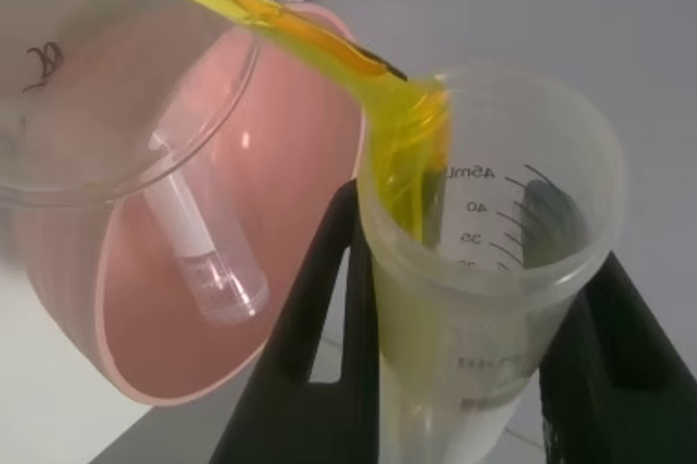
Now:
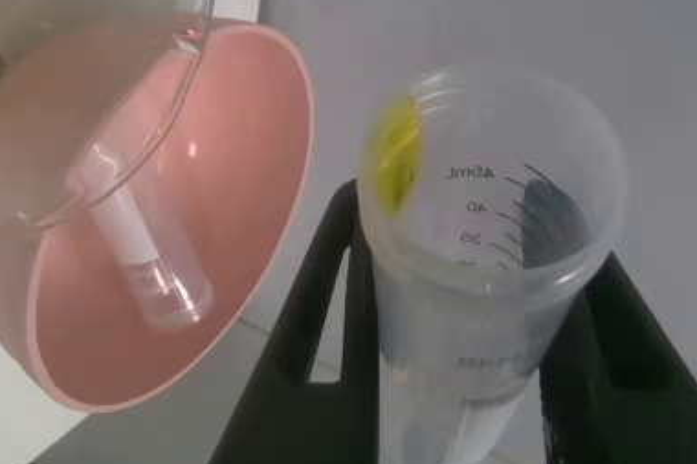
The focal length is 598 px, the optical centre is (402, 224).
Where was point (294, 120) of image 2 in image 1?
[347, 107]
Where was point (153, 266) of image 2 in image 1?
[208, 259]
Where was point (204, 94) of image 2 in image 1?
[257, 83]
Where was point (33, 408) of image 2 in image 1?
[91, 406]
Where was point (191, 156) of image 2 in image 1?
[244, 147]
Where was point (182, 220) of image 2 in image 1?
[236, 214]
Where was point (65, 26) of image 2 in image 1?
[120, 15]
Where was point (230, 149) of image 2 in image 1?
[282, 140]
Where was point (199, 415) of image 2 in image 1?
hidden
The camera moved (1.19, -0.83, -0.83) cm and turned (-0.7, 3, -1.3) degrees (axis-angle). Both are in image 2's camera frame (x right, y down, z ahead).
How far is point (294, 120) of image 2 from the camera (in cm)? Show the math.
Match in image 1: (347, 107)
Lens distortion: small
With the camera's turn undone = (347, 107) rotated by (0.7, -3, 1.3) degrees = (318, 97)
Parallax in x = 318 - 294 = 24 px
Pixels from centre = 318 - 402 = -84 px
Depth = (focal length × move right - pixels from centre × move ahead) / parallax = (598 × 1.19 - (-84) × (-0.83)) / 24 = (711.62 - 69.72) / 24 = 641.9 / 24 = 26.7 cm
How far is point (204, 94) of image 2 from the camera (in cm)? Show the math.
Match in image 1: (257, 83)
Lens distortion: small
With the camera's turn undone = (257, 83) rotated by (0.7, -3, 1.3) degrees = (226, 70)
Parallax in y = 70 - 94 = -24 px
Pixels from centre = 70 - 224 = -154 px
Depth = (focal length × move down - pixels from centre × move ahead) / parallax = (598 × (-0.83) - (-154) × (-0.83)) / (-24) = (-496.34 - 127.82) / (-24) = -624.16 / (-24) = 26.0 cm
